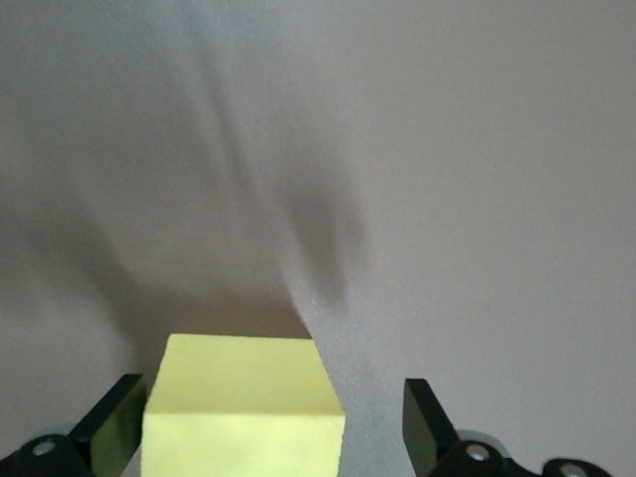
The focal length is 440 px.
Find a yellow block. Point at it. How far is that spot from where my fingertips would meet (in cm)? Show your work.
Where the fingertips would meet: at (276, 400), depth ≈ 16.4 cm
Yellow block: at (246, 416), depth ≈ 13.3 cm
Forward = object depth - fingertip depth = 13.3 - 16.4 = -3.1 cm
Right of the fingertips ≈ -0.7 cm
Down from the fingertips ≈ -0.7 cm
Distance = sqrt(forward^2 + right^2 + down^2) = sqrt((-3.1)^2 + (-0.7)^2 + (-0.7)^2) = 3.3 cm
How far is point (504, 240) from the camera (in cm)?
20.3
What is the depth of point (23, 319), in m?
0.175
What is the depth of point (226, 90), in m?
0.170
